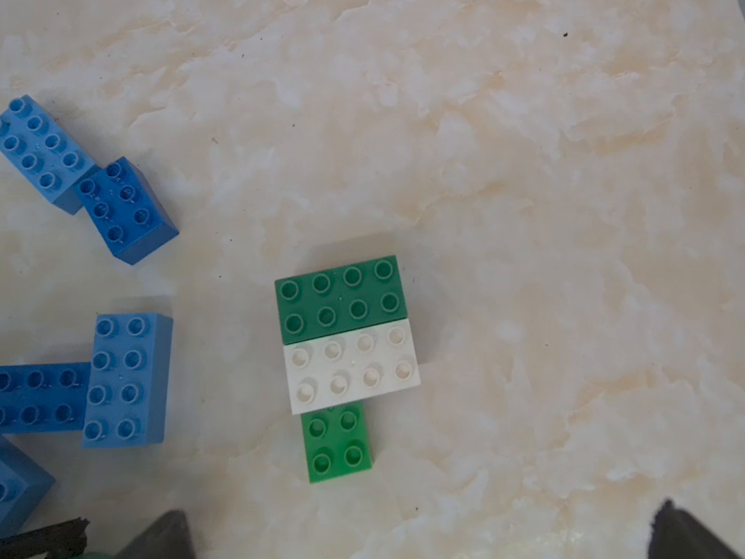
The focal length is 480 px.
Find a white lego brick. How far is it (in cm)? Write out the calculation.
Pixel: (362, 363)
Edges: (287, 381), (414, 351)
Span in the image = √((414 - 287)² + (381 - 351)²) = 130 px
Real span ≈ 6.4 cm
Depth = focal length · real span / span in the image = 480 · 6.4 / 130 = 23.6 cm
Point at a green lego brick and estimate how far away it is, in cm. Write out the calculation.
Pixel: (334, 301)
Edges: (279, 313), (401, 287)
Span in the image = √((401 - 279)² + (313 - 287)²) = 125 px
Real span ≈ 6.4 cm
Depth = focal length · real span / span in the image = 480 · 6.4 / 125 = 24.6 cm
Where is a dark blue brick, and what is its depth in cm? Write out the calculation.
Pixel: (131, 218)
Edges: (100, 170), (151, 251)
Span in the image = √((151 - 100)² + (251 - 170)²) = 96 px
Real span ≈ 5.3 cm
Depth = focal length · real span / span in the image = 480 · 5.3 / 96 = 26.5 cm
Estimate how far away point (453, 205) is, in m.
0.306
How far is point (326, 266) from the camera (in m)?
0.292
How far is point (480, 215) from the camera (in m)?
0.304
